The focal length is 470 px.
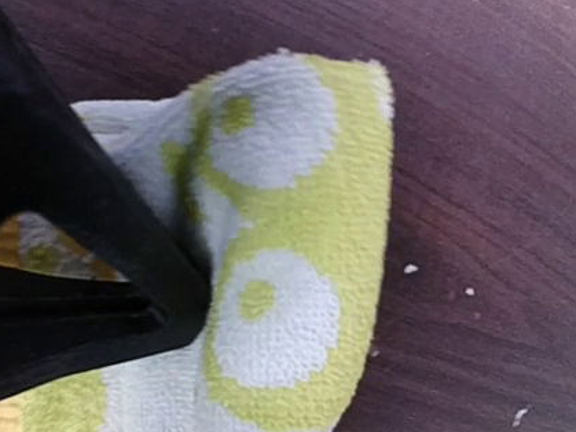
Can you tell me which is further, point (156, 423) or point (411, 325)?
point (411, 325)

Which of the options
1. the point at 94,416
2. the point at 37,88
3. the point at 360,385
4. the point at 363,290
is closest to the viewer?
the point at 37,88

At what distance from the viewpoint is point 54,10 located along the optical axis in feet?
0.403

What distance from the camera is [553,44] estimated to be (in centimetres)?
14.9

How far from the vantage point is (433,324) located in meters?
0.132

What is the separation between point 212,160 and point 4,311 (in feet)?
0.159

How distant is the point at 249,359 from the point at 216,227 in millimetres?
26

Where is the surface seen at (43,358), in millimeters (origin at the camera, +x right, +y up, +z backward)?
(-42, -25, -70)

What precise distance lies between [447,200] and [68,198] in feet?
0.369

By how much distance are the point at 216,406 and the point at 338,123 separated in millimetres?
54

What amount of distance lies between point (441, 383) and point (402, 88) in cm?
9.0

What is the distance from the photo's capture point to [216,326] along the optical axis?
0.079 metres

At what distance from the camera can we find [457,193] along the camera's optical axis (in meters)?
0.137

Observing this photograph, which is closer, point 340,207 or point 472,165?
point 340,207

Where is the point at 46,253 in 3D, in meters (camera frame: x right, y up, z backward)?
(-0.063, -0.010, -0.110)

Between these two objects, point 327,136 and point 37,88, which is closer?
point 37,88

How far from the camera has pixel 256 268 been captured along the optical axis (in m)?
0.080

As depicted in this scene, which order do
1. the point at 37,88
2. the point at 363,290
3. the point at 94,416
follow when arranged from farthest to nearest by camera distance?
1. the point at 94,416
2. the point at 363,290
3. the point at 37,88

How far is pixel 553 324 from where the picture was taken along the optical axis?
0.139 metres

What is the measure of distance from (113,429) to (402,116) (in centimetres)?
11.9

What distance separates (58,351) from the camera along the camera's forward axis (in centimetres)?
7.3

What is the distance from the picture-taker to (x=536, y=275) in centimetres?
13.9

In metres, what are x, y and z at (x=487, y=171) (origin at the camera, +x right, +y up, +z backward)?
(0.063, 0.014, -0.139)
